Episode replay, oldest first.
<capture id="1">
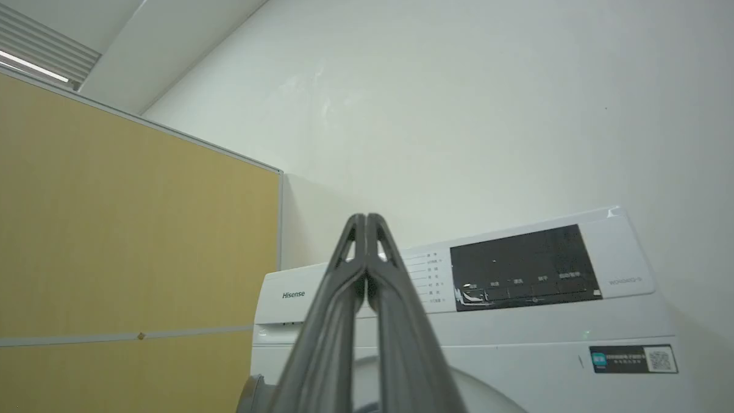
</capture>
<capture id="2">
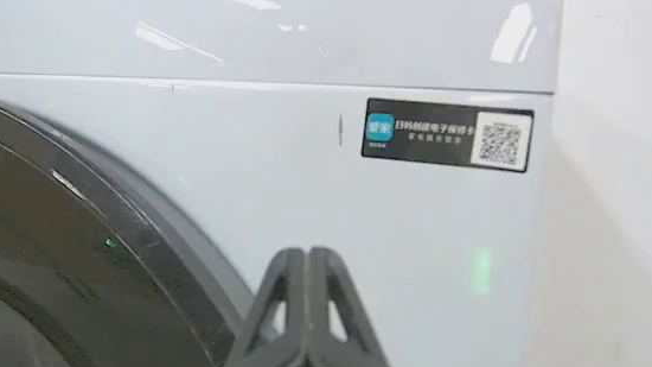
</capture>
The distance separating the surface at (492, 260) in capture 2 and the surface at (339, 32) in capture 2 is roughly 11.0 cm.
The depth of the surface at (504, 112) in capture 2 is 22.6 cm.
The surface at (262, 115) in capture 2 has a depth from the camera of 24.6 cm.
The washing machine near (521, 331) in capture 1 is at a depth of 33.2 cm.
